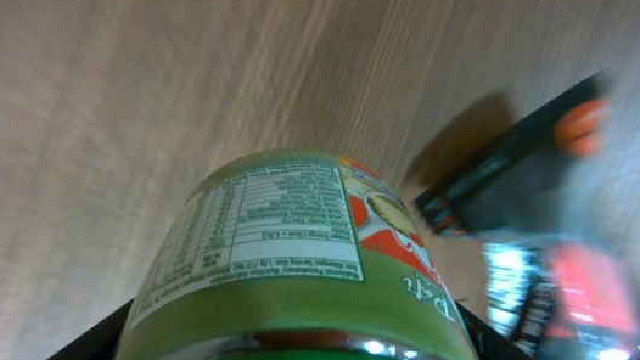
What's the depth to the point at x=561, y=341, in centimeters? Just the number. 15.1
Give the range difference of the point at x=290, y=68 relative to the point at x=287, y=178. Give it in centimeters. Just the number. 8.2
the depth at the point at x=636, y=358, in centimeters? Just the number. 16.0
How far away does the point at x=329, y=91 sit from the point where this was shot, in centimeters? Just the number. 17.1
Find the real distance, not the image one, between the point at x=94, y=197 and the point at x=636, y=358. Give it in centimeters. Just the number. 23.6
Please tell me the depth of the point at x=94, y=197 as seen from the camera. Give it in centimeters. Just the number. 17.8
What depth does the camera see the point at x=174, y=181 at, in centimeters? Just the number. 17.5
